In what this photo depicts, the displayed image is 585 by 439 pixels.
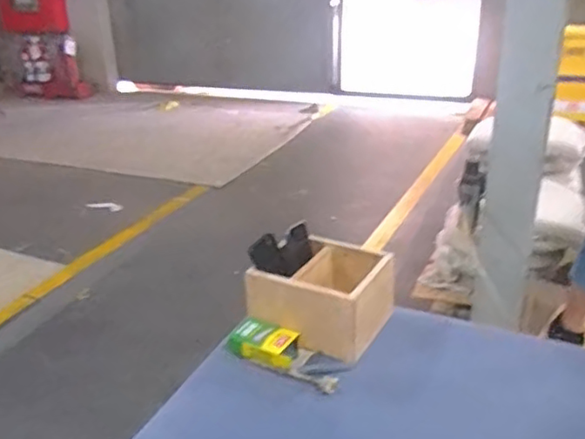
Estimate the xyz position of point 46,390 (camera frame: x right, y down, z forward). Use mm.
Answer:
(-879, 611, 2083)

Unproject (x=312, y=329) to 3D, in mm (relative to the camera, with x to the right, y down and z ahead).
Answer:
(34, 197, 1078)

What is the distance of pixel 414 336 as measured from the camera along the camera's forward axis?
1.126 meters

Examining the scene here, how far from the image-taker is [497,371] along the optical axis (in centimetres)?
104.5

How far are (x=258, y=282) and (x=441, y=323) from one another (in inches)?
14.56

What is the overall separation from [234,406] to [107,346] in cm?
137.8

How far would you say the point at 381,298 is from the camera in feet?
3.660

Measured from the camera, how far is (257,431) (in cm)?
94.9

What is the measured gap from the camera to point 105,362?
217.8cm

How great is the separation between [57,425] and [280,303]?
1.405 m

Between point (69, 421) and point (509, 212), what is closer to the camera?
point (509, 212)

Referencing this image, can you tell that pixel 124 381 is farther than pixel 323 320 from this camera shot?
Yes

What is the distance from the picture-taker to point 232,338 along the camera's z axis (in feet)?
3.614

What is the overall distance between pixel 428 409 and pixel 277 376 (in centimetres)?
24.6

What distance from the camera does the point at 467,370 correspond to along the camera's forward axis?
3.424ft

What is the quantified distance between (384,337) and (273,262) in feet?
0.801

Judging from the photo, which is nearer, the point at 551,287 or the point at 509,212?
the point at 509,212

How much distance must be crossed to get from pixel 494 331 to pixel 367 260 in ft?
0.869

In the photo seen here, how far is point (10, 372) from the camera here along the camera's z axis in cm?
211.2

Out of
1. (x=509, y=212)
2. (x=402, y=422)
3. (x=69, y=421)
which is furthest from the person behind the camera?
(x=69, y=421)

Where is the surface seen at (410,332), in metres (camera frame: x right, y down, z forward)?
(0.217, 0.211, 1.140)

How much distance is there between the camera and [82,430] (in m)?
2.111

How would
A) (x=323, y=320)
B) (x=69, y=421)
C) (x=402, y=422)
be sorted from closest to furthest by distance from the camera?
(x=402, y=422) < (x=323, y=320) < (x=69, y=421)
